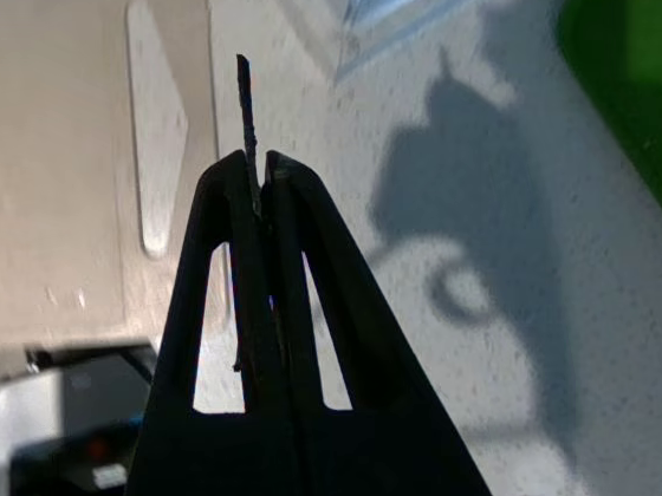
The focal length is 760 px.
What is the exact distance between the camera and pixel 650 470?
1.451 ft

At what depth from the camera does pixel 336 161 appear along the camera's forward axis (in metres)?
0.446

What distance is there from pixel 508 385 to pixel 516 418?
1.8 centimetres

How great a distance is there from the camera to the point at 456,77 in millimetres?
453

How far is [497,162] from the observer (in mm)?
456

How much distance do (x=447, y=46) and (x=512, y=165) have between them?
0.077 m

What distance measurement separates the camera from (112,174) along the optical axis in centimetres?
43.6

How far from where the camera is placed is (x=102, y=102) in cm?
43.5

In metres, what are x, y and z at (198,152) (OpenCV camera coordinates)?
(-0.078, -0.055, 0.438)

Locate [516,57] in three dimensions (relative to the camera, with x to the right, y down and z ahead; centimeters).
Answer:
(10.2, -10.9, 45.6)

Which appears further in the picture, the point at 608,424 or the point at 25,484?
the point at 25,484

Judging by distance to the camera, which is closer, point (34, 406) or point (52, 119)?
point (52, 119)

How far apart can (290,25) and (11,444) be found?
981 millimetres

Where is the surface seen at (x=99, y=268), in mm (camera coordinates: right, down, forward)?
(-137, 13, 437)

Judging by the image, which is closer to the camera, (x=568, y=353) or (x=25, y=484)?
(x=568, y=353)

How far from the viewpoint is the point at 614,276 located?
0.457m

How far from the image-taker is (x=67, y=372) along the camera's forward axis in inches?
45.73

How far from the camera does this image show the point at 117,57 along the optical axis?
436 millimetres

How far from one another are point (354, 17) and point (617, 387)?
0.798ft

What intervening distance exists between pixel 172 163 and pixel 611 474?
0.953 ft

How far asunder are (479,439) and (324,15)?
0.790 feet
